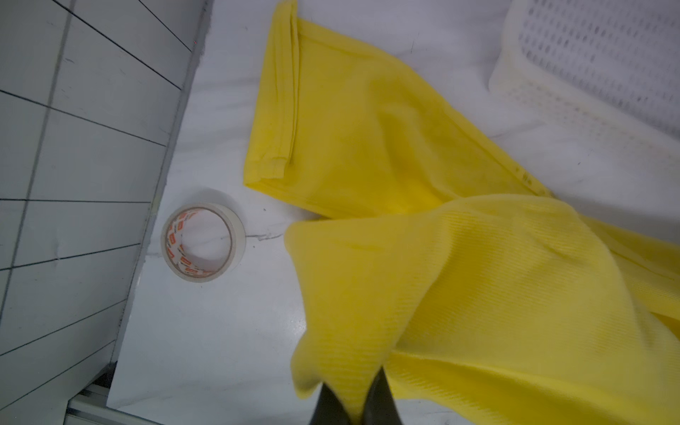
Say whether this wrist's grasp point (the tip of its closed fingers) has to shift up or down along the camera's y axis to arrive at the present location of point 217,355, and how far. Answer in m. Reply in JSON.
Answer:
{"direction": "down", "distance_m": 0.128}

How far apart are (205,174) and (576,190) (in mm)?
467

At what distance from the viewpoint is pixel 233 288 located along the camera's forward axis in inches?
12.25

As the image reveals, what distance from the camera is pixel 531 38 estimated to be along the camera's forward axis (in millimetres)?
287

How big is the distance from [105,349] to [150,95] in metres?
0.336

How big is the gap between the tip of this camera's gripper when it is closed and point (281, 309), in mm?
244

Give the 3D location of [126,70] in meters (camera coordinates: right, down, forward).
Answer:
(-0.251, -0.152, 0.272)

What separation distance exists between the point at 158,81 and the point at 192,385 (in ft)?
1.237

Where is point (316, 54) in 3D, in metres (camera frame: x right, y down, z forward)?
(-0.037, -0.182, 0.292)

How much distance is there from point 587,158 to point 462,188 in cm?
16.4

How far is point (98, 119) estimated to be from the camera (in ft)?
0.854

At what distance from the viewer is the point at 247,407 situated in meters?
0.324

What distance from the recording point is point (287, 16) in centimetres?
28.5

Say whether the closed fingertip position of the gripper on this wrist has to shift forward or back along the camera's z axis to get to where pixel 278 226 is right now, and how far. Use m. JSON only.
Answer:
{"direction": "forward", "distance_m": 0.210}

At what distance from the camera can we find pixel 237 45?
0.954 feet

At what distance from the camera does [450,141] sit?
0.295 m

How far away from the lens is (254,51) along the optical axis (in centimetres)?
29.1

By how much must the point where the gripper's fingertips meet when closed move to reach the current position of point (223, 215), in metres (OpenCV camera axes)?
(-0.143, -0.048, 0.186)

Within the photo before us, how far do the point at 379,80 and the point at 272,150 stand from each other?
152 millimetres

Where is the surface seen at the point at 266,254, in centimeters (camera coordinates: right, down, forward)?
(-10.3, 5.0, 30.7)

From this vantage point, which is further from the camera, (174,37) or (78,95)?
(174,37)

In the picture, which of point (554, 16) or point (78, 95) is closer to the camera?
point (78, 95)

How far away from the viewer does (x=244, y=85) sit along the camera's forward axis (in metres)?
0.294

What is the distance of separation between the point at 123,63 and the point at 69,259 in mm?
216
